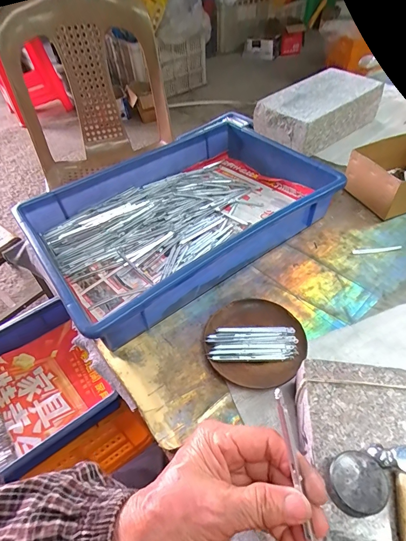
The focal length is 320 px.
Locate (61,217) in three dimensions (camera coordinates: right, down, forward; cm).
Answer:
(-23.5, -8.7, 53.7)

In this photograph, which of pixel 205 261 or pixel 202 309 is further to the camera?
pixel 202 309

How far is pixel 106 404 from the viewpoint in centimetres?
56.0

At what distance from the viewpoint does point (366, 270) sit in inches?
17.90

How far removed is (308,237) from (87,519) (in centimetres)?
44.0

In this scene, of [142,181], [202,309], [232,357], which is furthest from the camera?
[142,181]

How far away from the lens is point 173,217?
1.731ft

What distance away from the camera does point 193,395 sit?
358 mm

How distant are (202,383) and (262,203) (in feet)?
1.07

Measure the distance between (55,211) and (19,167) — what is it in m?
1.39

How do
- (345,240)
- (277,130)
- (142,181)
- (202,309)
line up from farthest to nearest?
(277,130)
(142,181)
(345,240)
(202,309)

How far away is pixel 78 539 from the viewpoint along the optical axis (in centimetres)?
19.5

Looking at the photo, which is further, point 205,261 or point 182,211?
point 182,211

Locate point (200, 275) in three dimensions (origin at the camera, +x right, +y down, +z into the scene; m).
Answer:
(-0.004, 0.006, 0.405)

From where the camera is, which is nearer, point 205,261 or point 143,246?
point 205,261

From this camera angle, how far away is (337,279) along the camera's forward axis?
0.45 m

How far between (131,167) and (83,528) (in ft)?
1.61

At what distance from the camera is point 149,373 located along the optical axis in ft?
1.24

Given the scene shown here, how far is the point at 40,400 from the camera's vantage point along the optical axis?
63.5 cm

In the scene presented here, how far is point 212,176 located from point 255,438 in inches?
20.13

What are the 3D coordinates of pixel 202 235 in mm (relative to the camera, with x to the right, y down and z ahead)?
(0, -56, 513)

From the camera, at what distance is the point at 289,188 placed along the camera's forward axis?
57.2 cm

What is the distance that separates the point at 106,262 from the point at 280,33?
255.1 cm
